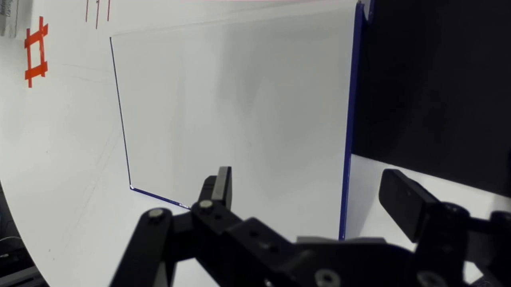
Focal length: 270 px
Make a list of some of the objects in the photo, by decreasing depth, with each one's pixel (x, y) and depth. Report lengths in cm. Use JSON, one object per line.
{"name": "orange tape", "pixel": [30, 73], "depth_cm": 54.7}
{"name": "white board with blue edge", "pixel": [263, 93], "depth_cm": 21.0}
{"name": "black panel", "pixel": [434, 95], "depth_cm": 16.9}

